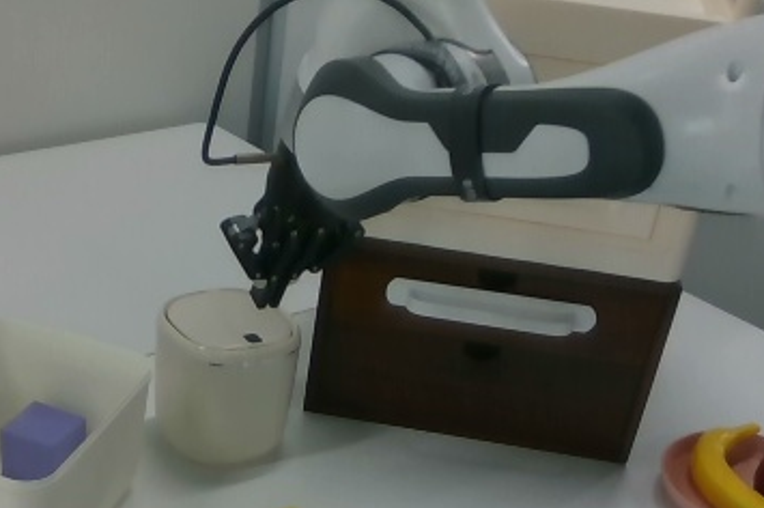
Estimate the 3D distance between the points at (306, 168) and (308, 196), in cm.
16.0
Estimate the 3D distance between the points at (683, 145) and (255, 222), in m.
0.42
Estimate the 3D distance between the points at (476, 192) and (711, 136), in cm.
13.9
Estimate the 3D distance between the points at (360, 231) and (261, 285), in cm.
9.5
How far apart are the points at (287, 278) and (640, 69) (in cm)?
44.9
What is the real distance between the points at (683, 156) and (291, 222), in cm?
40.5
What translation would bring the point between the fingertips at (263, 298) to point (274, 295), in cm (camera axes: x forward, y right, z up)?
-0.8, 0.9, 0.1
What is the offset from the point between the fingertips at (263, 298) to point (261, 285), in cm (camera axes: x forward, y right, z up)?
-3.0, -0.2, 0.8
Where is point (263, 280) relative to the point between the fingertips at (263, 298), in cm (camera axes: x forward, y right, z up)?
-3.4, -0.1, 1.1
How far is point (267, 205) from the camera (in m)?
1.04
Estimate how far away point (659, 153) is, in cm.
70.8
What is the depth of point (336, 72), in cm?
82.8
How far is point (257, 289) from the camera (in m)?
1.12
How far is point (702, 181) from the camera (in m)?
0.71
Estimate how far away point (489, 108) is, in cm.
75.3
